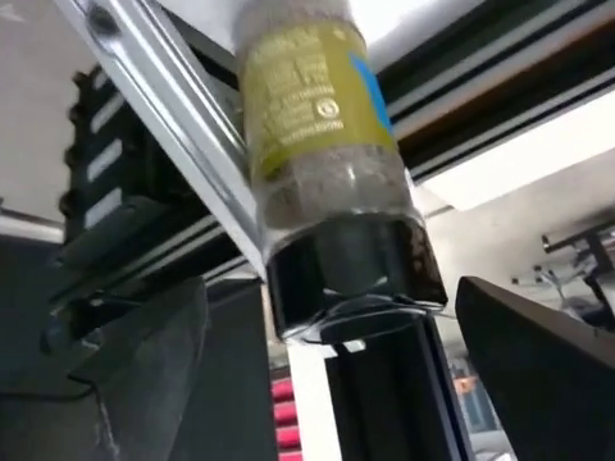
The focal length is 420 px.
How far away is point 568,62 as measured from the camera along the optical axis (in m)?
0.17

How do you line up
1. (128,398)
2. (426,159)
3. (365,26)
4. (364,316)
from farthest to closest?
(426,159)
(365,26)
(364,316)
(128,398)

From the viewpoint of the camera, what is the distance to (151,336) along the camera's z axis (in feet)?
0.24

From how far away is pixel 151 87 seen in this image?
13.1cm

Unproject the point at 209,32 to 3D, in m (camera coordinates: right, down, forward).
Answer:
(-0.034, -0.068, 0.144)

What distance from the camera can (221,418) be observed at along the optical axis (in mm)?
2348

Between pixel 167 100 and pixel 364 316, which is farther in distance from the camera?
pixel 167 100

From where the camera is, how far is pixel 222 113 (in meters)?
0.14

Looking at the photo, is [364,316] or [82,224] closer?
[364,316]

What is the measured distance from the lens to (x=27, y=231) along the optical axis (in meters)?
1.50

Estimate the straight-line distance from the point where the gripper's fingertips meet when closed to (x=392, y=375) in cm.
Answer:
5.0

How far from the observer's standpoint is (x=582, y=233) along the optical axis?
2515 mm

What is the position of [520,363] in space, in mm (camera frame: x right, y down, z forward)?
(42, 26, 82)

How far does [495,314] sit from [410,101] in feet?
0.35

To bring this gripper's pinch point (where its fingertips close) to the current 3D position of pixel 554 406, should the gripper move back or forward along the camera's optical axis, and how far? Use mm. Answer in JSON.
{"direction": "back", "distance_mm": 36}

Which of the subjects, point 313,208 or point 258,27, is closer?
point 313,208

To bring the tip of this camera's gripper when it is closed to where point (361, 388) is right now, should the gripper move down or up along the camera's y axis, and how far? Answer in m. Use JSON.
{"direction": "down", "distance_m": 0.037}

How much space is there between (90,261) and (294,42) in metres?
0.25

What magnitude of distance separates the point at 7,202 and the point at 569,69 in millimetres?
1623

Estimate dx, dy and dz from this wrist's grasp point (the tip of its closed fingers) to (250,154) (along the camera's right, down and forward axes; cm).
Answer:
(-2.7, -4.2, 1.6)

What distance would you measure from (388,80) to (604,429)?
0.473ft

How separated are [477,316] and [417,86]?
103mm

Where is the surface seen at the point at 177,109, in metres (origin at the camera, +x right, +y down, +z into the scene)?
(-0.041, -0.038, 0.131)

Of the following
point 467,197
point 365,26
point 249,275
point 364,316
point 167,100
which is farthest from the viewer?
point 249,275

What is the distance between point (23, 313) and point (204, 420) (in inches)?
48.30

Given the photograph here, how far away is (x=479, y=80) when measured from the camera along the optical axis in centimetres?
16.6

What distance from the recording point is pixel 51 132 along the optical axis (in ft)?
3.56
